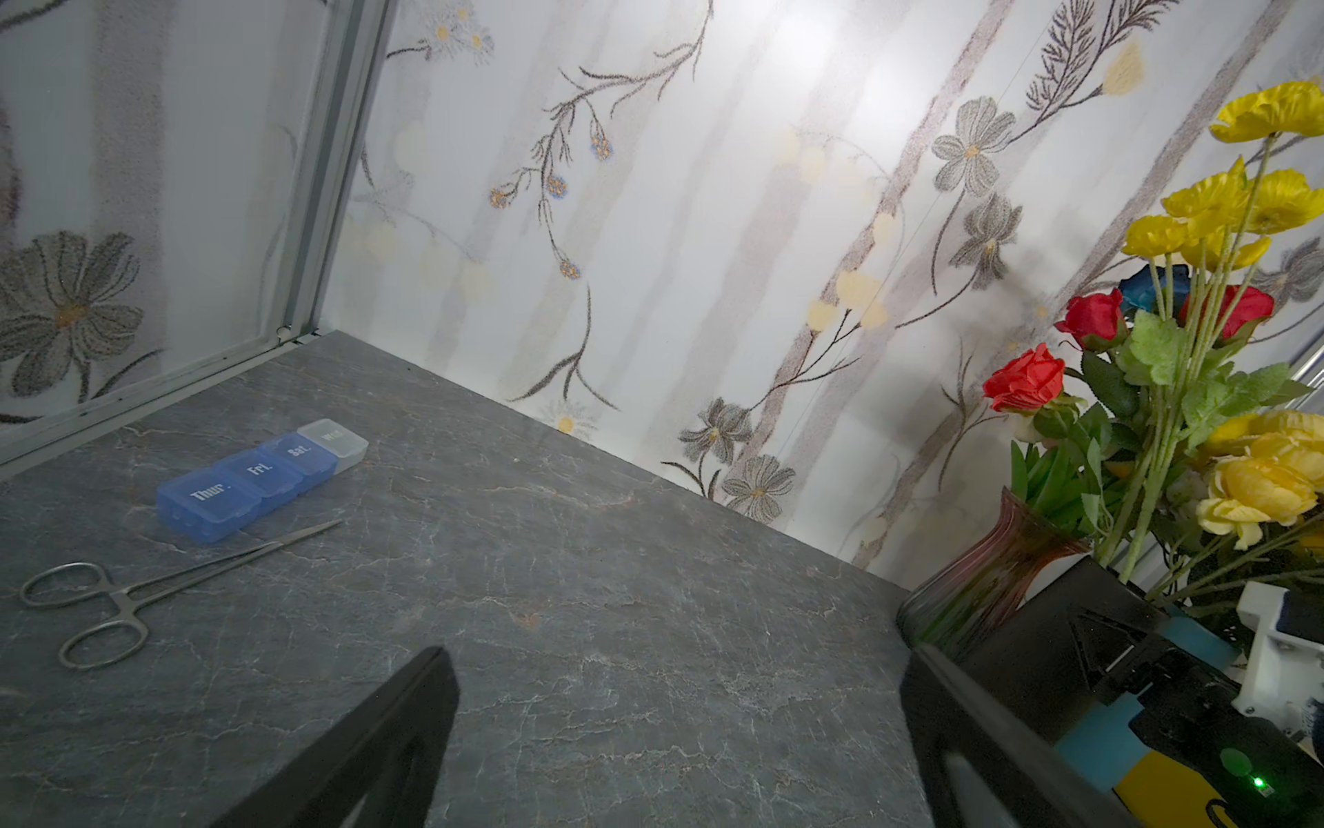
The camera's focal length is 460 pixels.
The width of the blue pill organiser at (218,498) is 42 millimeters.
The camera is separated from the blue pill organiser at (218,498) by 262 millimeters.
